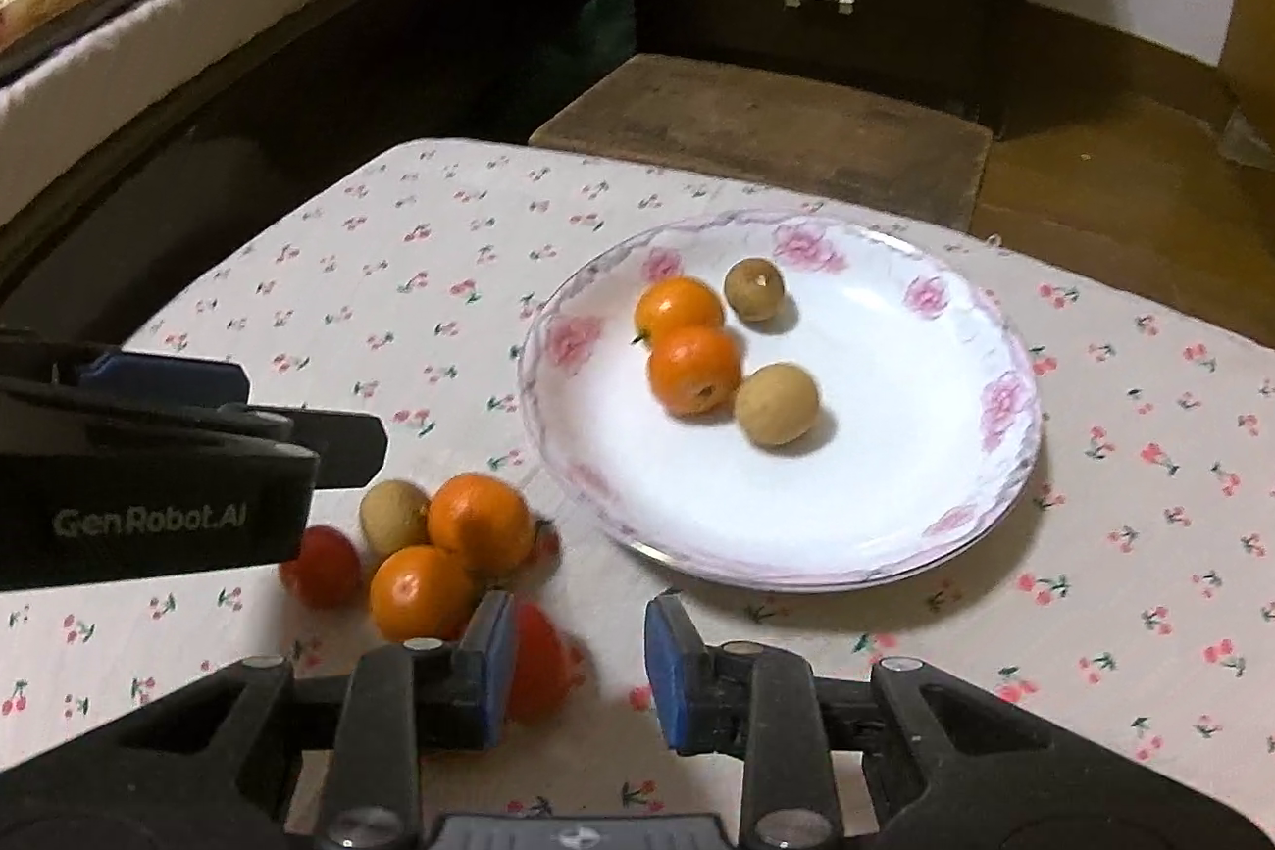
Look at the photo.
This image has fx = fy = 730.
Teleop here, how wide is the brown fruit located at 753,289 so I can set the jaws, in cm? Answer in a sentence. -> The span of the brown fruit located at 753,289 from edge to edge is 2.5 cm.
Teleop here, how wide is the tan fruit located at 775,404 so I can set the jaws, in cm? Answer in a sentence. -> The span of the tan fruit located at 775,404 from edge to edge is 3.0 cm.
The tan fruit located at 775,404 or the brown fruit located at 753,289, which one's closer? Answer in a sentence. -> Between the brown fruit located at 753,289 and the tan fruit located at 775,404, the one more in the foreground is the tan fruit.
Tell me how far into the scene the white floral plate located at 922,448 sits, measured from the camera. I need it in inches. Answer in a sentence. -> The white floral plate located at 922,448 sits 9.5 in from the camera.
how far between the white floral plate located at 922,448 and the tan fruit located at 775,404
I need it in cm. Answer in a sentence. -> The Euclidean distance from the white floral plate located at 922,448 to the tan fruit located at 775,404 measures 5.8 cm.
